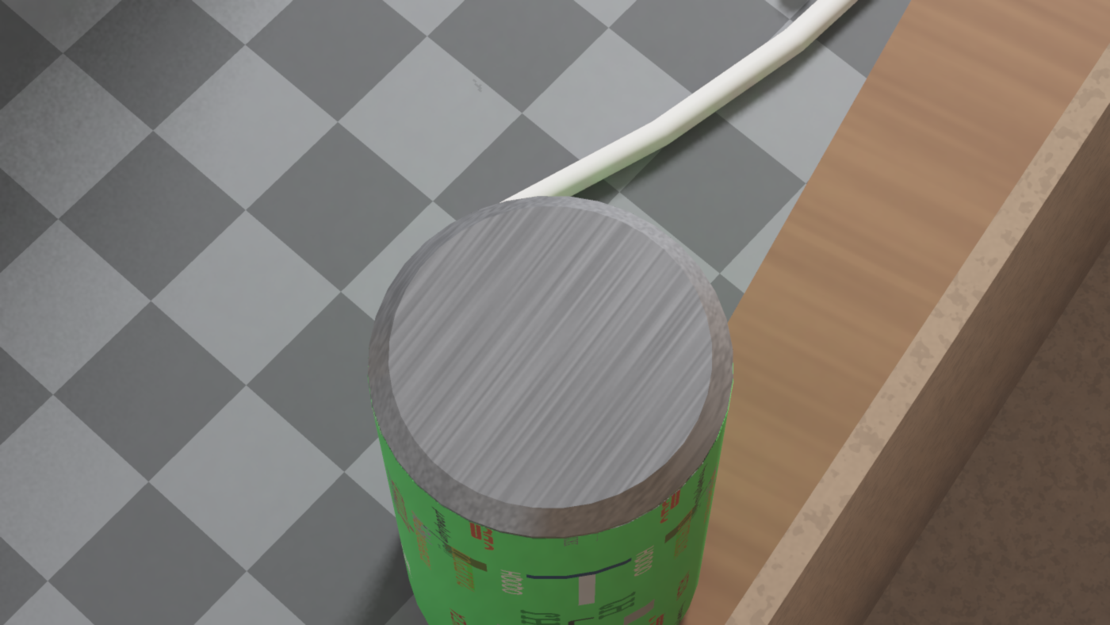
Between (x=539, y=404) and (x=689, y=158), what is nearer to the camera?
(x=539, y=404)

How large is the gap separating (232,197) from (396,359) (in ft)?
0.522

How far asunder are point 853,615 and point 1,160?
23.8cm

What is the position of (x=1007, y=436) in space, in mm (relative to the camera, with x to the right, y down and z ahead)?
(103, 28, 559)

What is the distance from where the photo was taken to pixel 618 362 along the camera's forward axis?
17.29 inches

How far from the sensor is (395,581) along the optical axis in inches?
21.67

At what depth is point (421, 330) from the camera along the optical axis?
0.442 metres

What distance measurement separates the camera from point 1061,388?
564mm

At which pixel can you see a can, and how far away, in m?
(551, 416), 0.435 m

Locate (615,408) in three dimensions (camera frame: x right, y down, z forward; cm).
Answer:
(1.1, 1.7, 43.6)

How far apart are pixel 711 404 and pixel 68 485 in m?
0.186

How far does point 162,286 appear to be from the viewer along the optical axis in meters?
0.578

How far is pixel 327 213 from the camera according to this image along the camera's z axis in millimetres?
585

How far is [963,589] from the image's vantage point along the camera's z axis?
54.6 centimetres

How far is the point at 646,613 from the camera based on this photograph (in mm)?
500

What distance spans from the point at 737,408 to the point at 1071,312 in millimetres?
81

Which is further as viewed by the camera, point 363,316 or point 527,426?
point 363,316

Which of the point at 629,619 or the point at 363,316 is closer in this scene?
the point at 629,619
